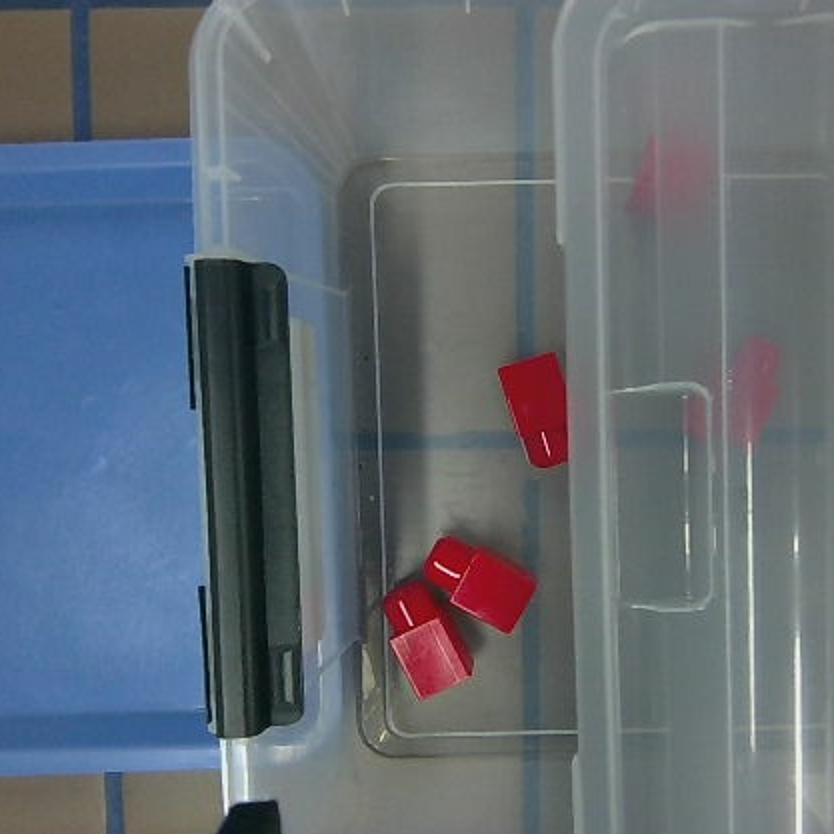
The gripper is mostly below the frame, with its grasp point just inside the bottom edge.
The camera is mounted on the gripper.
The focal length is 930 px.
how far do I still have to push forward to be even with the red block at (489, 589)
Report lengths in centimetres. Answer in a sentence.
Only counting the approach direction, the red block at (489, 589) is forward of the fingertip plane by 32.1 cm.
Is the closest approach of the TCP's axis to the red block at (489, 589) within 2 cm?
no
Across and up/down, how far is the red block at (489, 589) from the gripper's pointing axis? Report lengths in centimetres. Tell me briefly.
Go 1.4 cm to the left and 3.4 cm down.
